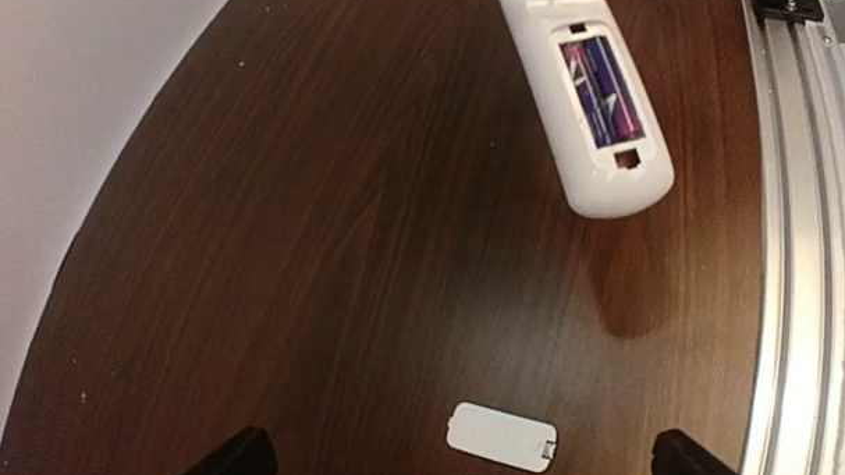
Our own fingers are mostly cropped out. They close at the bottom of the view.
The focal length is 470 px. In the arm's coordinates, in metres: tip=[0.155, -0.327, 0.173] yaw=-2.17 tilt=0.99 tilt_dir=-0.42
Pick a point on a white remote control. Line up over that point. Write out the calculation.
White remote control: pixel (602, 127)
Spot straight below the gripper: (538, 467)
Offset right in the picture ≈ 0.045 m
Offset up in the picture ≈ 0.115 m
Picture right, in the arm's axes = (cos(yaw), sin(yaw)) = (cos(-2.17), sin(-2.17)) = (-0.564, -0.826)
Picture up, in the arm's axes = (-sin(yaw), cos(yaw)) = (0.826, -0.564)
Move = offset right * picture right + offset up * picture up = 0.045 * (-0.564, -0.826) + 0.115 * (0.826, -0.564) = (0.070, -0.102) m
Target = tip + move = (0.155, -0.327) + (0.070, -0.102) = (0.225, -0.429) m
Length of the move = sqrt(0.070^2 + (-0.102)^2) = 0.124 m
Lined up before the move (within 0.02 m)? 0.124 >= 0.02, so no
